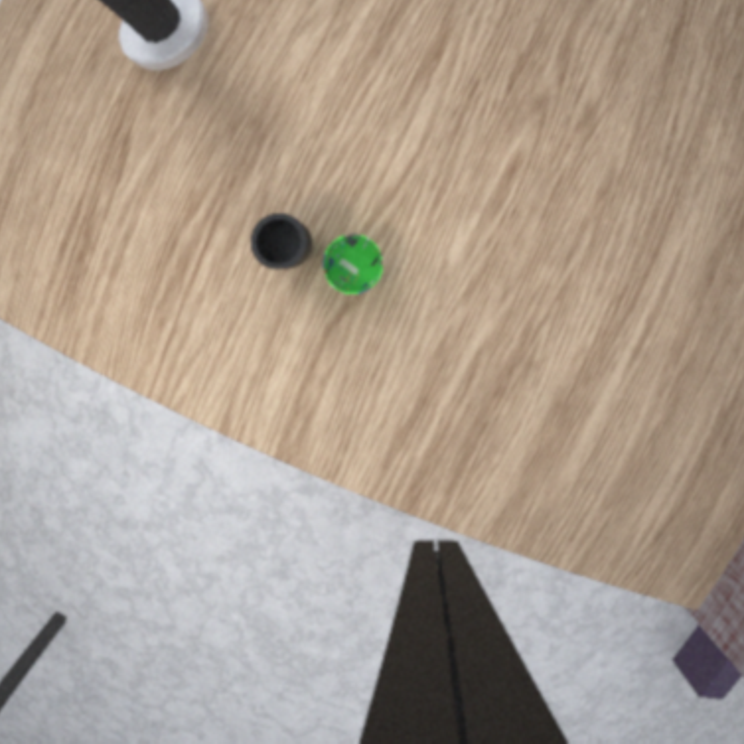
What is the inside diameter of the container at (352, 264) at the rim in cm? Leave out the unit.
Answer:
5
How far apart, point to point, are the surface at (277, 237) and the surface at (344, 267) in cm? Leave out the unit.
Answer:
7
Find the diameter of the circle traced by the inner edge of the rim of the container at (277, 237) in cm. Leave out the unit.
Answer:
4
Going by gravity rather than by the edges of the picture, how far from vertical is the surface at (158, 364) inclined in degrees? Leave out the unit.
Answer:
90
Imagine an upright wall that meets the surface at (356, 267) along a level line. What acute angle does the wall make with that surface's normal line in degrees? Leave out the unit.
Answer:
0
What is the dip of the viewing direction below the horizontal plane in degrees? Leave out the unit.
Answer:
78
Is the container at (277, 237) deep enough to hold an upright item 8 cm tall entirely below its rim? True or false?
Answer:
false
